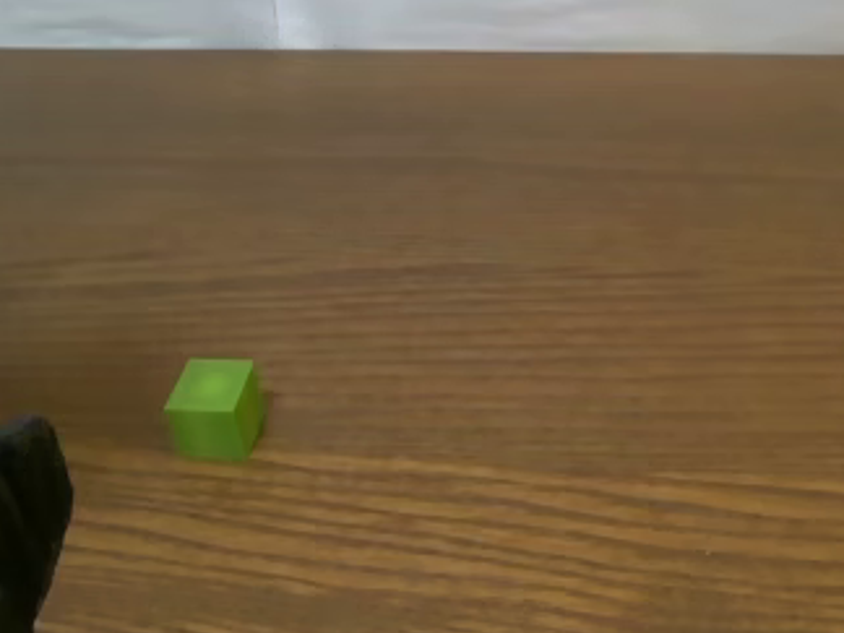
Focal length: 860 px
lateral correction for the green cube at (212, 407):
Left
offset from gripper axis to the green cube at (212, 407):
Left by 10.0 centimeters / down by 13.8 centimeters
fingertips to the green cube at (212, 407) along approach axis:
16.3 centimeters
